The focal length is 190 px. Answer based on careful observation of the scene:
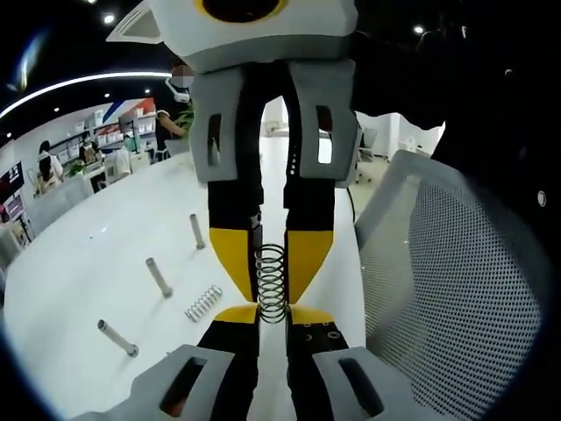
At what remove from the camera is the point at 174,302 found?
0.611 feet

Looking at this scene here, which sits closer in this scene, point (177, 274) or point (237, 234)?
point (237, 234)

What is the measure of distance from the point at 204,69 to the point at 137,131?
4.464 metres

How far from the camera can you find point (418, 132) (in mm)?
2806

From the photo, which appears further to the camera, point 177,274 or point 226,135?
point 177,274

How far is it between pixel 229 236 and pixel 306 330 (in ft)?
0.187

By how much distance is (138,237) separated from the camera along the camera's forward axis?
0.305m

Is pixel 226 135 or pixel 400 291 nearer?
pixel 226 135

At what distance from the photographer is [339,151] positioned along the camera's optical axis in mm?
74

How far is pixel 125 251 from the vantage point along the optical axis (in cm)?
26.3

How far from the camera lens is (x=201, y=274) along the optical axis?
9.11 inches

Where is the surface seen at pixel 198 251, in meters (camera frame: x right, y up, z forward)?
(-0.126, -0.054, 0.275)

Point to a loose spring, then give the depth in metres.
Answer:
(203, 302), 0.189 metres

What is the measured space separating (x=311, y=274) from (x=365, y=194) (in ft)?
8.982

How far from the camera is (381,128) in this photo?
3.473 m

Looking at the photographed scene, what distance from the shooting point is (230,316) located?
85 millimetres

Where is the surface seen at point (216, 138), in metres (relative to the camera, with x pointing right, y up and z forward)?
(-0.029, 0.038, 0.081)
